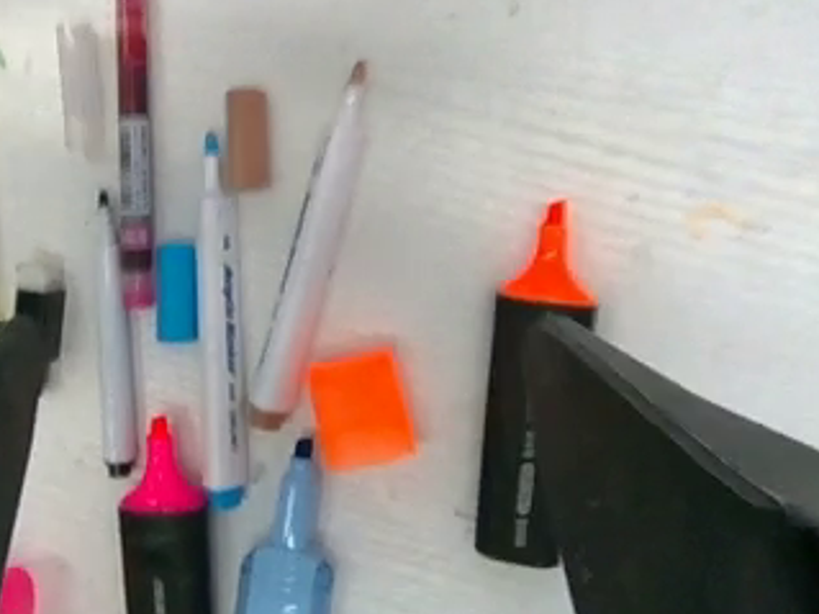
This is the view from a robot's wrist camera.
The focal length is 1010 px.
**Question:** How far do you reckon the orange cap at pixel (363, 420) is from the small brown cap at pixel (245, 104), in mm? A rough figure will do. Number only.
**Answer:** 100

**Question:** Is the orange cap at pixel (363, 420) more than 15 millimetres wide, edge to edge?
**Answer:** Yes.

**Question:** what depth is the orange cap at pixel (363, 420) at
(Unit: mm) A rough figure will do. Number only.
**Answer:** 291

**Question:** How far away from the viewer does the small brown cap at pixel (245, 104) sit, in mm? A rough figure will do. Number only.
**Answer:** 310

